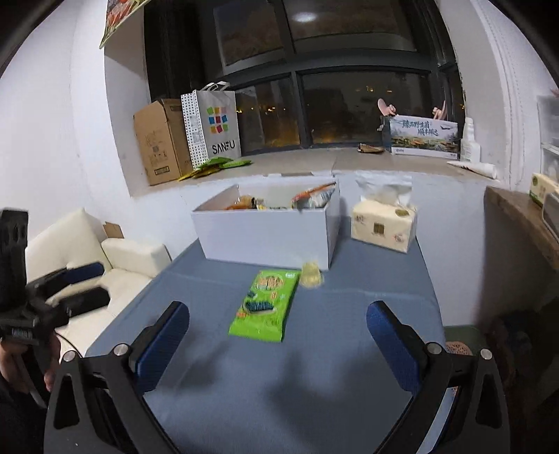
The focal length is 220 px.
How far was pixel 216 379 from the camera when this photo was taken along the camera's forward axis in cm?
22.2

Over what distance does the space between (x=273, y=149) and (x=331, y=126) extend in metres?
0.337

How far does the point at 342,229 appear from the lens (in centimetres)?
49.4

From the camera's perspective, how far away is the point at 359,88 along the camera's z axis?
762mm

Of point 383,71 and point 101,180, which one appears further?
point 101,180

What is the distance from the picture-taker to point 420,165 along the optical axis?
0.497 metres

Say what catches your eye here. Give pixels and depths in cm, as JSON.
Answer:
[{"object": "tissue pack", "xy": [383, 224], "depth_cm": 37.7}, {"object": "white sofa", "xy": [115, 262], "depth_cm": 103.9}]

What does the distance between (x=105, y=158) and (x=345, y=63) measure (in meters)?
1.245

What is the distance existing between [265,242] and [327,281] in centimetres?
13.1

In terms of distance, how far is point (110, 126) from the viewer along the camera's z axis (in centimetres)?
65.7

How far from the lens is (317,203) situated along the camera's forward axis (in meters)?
0.330

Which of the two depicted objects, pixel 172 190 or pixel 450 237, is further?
pixel 172 190

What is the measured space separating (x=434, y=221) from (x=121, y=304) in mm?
1194

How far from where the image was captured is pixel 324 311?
0.975 ft

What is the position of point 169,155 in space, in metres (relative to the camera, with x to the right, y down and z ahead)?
(-0.466, -0.379, 0.814)

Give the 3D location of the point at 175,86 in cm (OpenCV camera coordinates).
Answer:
(-61.8, -96.2, 96.2)

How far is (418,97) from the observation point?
66.9 centimetres

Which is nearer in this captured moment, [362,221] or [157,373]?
[157,373]
